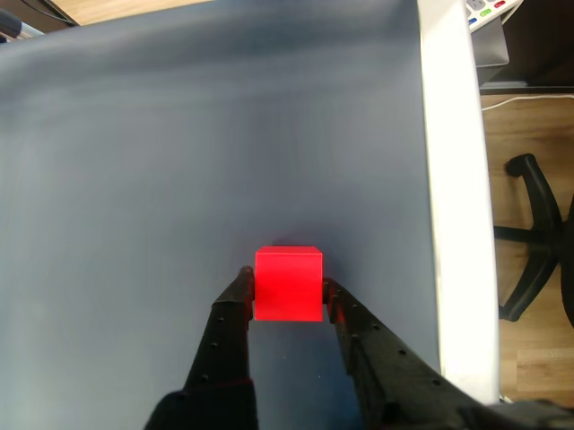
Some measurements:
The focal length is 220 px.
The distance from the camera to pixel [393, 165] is 15.8 cm.
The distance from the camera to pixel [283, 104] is 17.3 cm.
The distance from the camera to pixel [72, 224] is 19.5 cm.
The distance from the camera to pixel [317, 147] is 16.7 cm.
